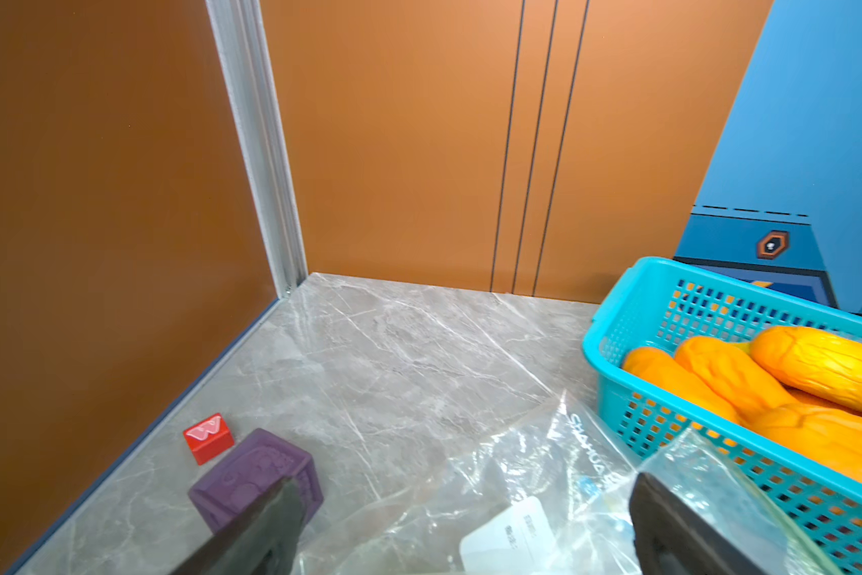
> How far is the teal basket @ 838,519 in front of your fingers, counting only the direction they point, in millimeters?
about 73mm
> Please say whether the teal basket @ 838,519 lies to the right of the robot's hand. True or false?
true
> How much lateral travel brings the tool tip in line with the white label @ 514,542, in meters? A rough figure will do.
right 0.03m
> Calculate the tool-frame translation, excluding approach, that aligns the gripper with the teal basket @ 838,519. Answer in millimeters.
right 239mm, then down 130mm
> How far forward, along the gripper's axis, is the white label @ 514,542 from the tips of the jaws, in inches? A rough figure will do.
about 3in
